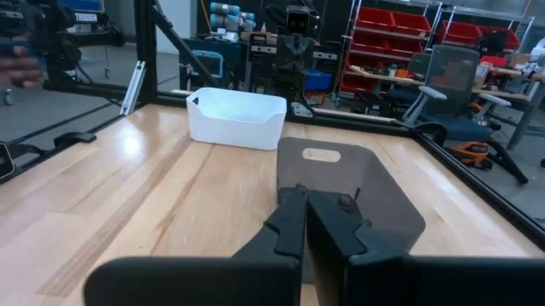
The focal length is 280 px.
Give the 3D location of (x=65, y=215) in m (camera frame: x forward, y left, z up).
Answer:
(0.298, 0.225, -0.066)

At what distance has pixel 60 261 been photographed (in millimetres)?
247

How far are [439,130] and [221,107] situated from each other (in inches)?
22.84

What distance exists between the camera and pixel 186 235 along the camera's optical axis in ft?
0.963

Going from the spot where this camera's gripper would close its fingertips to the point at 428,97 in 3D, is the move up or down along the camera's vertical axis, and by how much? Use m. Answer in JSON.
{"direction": "up", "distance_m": 0.520}

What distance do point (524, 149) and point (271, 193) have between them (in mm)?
4111

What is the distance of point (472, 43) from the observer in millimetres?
3533

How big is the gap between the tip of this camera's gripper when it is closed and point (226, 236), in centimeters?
21.3

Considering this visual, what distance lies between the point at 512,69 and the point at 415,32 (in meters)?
1.130

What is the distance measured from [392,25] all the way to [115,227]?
3.893 metres

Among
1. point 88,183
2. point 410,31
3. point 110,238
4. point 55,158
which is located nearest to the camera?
point 110,238

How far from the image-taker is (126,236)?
0.282 meters

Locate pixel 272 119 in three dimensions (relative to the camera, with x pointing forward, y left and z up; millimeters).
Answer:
(508, 0, 65)

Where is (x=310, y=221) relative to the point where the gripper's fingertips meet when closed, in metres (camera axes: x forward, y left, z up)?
(-0.023, -0.001, -0.002)

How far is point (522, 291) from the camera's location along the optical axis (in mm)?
37

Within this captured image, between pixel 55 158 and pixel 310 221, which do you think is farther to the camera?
pixel 55 158

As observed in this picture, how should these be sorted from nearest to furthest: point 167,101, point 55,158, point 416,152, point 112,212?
point 112,212 < point 55,158 < point 416,152 < point 167,101

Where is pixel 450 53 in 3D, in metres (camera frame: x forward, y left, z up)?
(2.383, -1.534, 0.885)

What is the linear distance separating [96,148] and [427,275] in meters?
0.496

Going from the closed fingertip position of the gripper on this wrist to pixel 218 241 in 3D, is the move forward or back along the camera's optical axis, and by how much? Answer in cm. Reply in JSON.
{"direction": "forward", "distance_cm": 18.3}

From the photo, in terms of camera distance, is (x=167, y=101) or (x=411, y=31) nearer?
(x=167, y=101)

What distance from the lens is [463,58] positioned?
236.8 centimetres

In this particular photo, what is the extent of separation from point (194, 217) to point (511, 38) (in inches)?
183.62

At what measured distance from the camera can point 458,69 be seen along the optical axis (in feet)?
7.832

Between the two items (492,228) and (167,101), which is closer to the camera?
(492,228)

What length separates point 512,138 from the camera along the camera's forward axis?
3060 millimetres

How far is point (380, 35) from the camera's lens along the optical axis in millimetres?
3457
